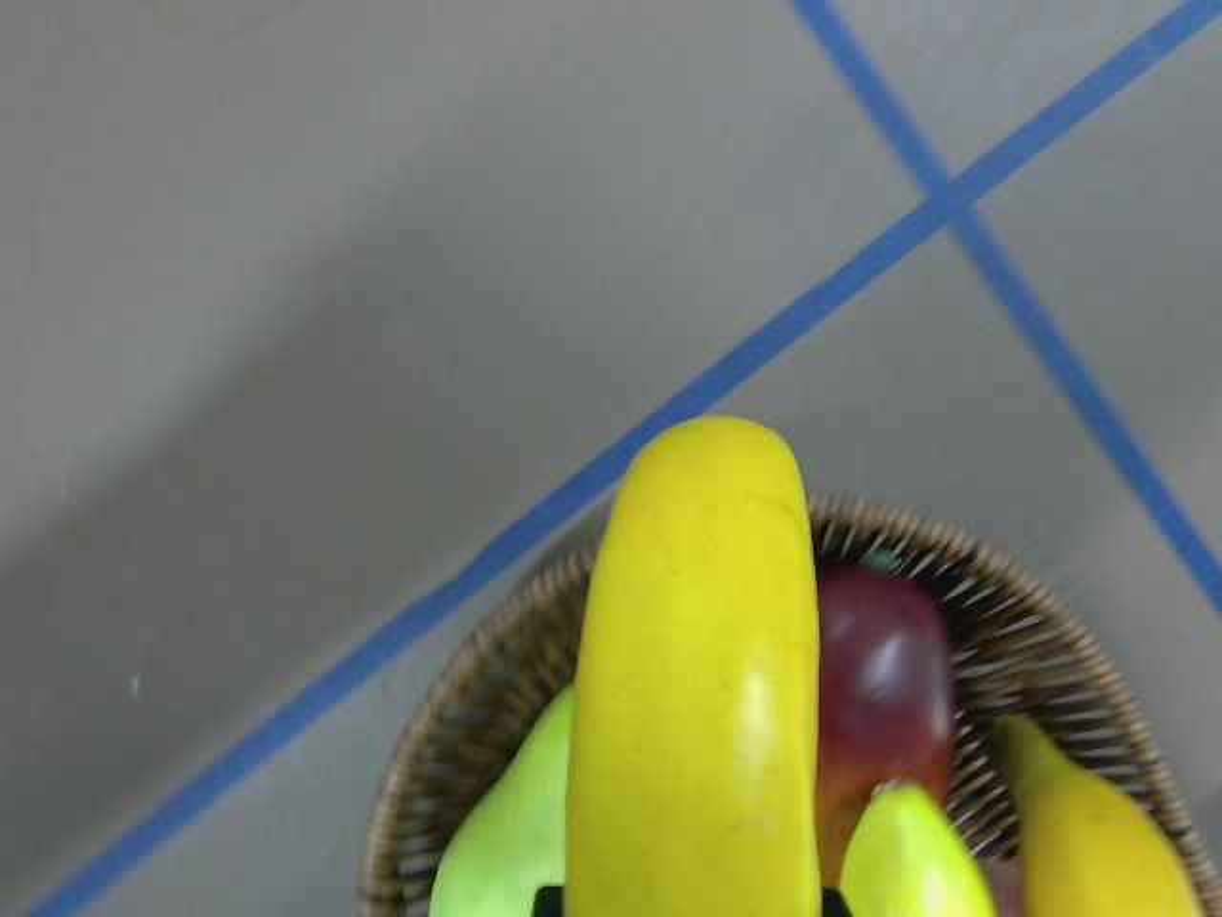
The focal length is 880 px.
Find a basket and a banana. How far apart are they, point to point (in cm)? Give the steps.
Basket: pixel (1024, 658), depth ≈ 27.0 cm
Banana: pixel (697, 660), depth ≈ 13.4 cm
Gap in the image plane ≈ 11.8 cm
Depth gap = 27.0 - 13.4 = 13.6 cm
Distance = √(gap in the image plane² + depth gap²) = √(11.8² + 13.6²) = 18.0 cm
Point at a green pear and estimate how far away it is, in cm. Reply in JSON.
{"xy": [506, 851], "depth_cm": 23.0}
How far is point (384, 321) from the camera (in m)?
0.298
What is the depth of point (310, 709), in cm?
29.6
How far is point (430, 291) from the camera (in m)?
0.299
